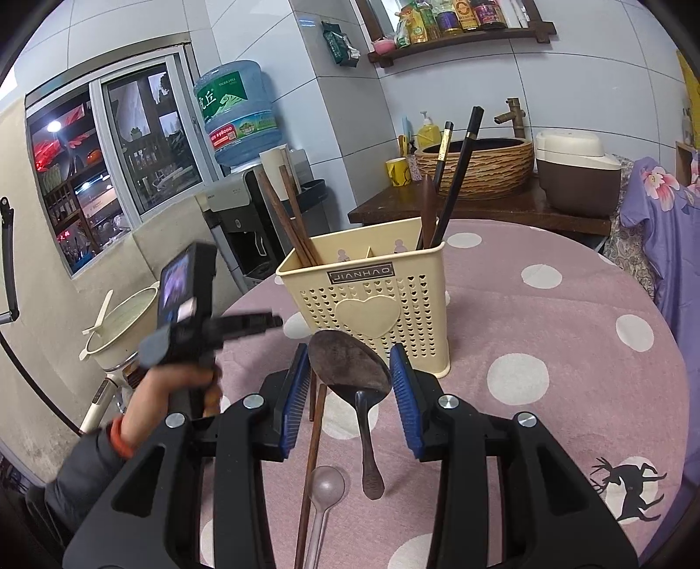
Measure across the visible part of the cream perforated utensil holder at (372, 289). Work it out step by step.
True size: about 12.9 cm
Edges: (297, 304), (444, 297)
Size in pixels = sqrt((444 - 297)^2 + (304 - 297)^2) = 147 px
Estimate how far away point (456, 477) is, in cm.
5.0
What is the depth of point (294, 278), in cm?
22.5
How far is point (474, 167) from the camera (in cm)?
58.0
